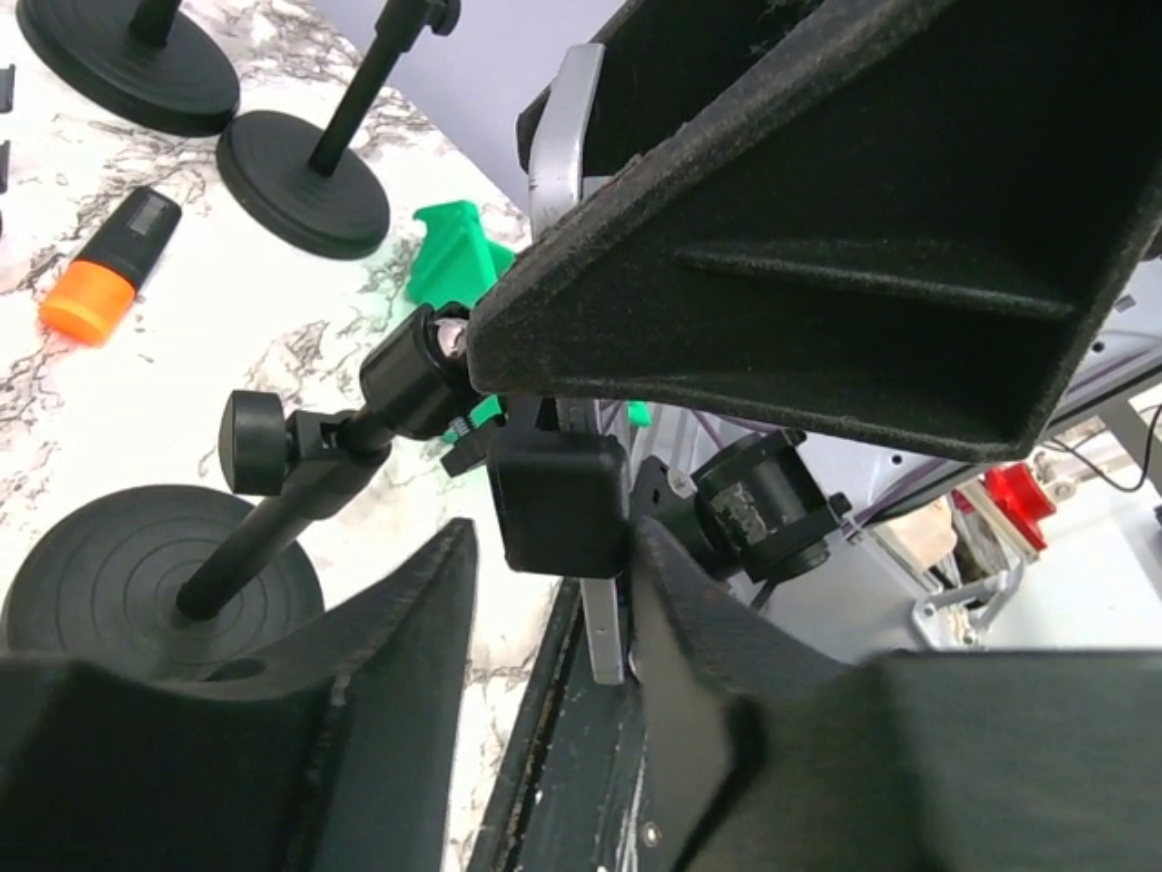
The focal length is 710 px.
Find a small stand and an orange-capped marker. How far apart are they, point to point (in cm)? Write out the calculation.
Small stand: pixel (135, 55), depth ~ 40.1 cm
Orange-capped marker: pixel (98, 286), depth ~ 31.2 cm
Offset across the image ~ 15.7 cm
Depth offset = 40.1 - 31.2 = 8.9 cm
Straight-line distance = sqrt(offset across the image**2 + depth offset**2) = sqrt(15.7**2 + 8.9**2) = 18.0 cm
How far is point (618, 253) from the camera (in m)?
0.094
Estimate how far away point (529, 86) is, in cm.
62.4
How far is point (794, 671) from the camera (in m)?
0.071
